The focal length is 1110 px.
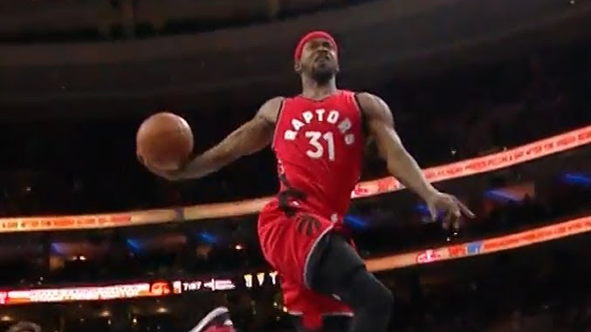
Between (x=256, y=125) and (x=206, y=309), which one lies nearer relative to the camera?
(x=256, y=125)

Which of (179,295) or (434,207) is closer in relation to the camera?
(434,207)

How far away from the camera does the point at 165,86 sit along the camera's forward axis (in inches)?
1232

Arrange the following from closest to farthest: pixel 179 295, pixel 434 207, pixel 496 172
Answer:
1. pixel 434 207
2. pixel 496 172
3. pixel 179 295

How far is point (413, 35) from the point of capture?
2864 centimetres

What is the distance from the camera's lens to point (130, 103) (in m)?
32.0

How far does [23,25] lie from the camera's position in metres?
31.6

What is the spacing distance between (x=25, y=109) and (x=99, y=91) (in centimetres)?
252

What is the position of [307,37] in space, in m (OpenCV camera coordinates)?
(0.06, -0.61, 5.31)

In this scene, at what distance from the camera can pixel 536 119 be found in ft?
85.6

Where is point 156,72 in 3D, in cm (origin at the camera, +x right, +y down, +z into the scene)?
(-379, -255, 3076)

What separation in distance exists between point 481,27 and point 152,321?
42.0 ft

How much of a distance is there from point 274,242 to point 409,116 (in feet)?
83.0

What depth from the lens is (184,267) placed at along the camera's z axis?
100 ft

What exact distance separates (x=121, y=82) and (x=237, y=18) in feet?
12.0

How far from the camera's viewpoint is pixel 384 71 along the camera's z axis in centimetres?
3027

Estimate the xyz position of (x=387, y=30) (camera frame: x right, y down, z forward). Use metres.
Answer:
(2.34, -3.45, 28.61)

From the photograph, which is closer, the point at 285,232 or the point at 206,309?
the point at 285,232

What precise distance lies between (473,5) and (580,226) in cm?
634

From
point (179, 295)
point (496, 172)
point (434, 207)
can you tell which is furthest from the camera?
point (179, 295)

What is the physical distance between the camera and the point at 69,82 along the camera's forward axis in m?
30.9

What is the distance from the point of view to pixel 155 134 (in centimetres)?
529

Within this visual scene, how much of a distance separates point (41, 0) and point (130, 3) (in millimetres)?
2480
